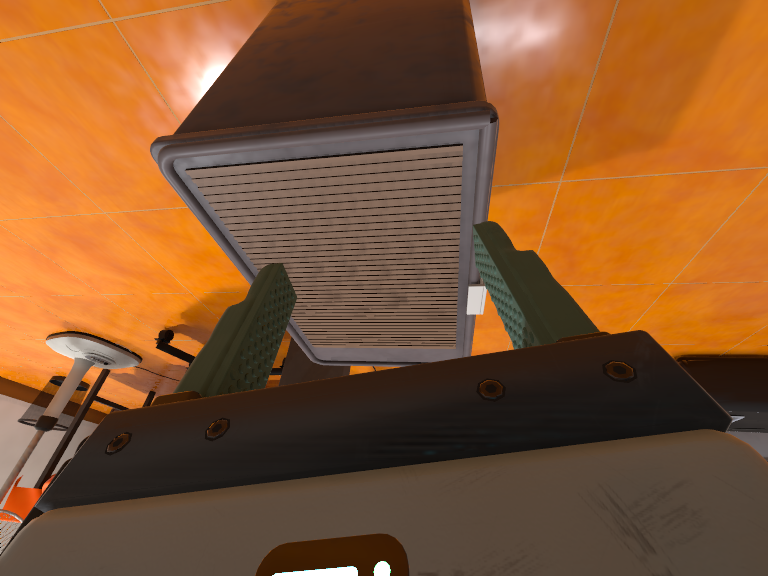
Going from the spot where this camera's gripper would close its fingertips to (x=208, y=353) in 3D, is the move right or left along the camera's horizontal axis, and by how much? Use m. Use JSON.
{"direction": "left", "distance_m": 0.052}

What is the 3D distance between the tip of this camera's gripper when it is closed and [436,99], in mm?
167

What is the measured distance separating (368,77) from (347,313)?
27.7 cm

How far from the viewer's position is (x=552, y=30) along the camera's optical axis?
507 millimetres

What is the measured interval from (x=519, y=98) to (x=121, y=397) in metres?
3.171

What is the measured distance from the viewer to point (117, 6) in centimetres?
52.9

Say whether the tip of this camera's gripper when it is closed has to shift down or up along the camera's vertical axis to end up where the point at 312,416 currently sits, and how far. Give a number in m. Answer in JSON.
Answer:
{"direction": "down", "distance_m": 0.034}

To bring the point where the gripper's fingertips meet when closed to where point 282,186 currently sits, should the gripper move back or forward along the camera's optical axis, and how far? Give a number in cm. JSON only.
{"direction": "forward", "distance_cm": 14.3}

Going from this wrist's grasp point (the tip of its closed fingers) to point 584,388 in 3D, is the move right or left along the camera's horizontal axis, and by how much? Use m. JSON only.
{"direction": "right", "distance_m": 0.034}

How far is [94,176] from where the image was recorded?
2.672ft

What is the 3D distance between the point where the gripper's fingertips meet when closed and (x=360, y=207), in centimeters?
16.8

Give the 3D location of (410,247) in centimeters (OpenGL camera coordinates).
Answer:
(2.7, 4.1, -34.4)

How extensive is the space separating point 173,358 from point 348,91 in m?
1.918

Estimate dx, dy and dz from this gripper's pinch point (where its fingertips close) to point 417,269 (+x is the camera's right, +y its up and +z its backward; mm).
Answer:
(39, 9, -220)

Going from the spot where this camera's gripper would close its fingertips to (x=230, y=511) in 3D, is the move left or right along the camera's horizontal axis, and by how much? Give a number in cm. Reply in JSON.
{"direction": "left", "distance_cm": 2.0}

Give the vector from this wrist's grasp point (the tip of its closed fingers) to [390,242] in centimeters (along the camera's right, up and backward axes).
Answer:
(0.9, 3.4, -18.7)

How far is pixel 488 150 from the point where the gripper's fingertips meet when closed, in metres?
0.150

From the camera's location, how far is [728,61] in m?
0.520

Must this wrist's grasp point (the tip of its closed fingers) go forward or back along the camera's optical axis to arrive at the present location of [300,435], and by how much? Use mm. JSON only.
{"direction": "back", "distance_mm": 94}

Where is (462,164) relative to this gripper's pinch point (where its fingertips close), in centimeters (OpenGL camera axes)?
(6.3, 8.5, -11.2)
